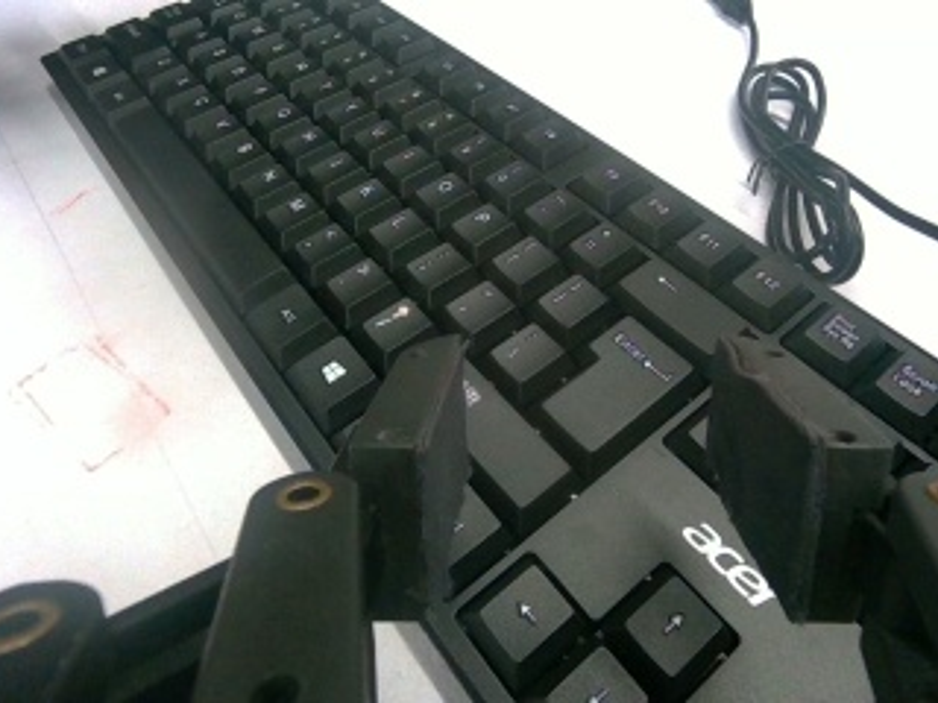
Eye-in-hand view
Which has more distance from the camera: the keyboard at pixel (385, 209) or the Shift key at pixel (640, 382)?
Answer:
The keyboard is deeper.
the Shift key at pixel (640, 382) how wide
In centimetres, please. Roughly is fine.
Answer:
It's about 2 cm across.
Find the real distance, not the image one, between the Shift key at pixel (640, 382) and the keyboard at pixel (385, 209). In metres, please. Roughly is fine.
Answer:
Approximately 0.09 m.
